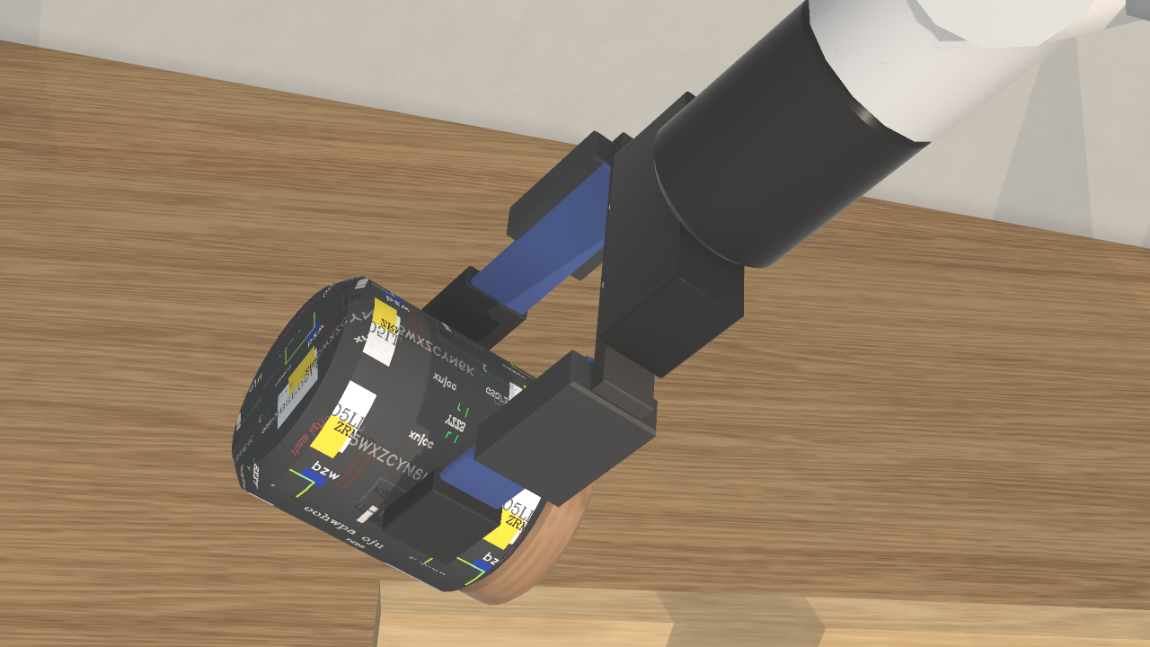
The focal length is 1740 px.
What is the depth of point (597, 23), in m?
3.573
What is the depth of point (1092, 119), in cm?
356.5
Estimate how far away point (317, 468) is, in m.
0.541
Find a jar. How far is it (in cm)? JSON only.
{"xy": [385, 429], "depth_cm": 54.2}
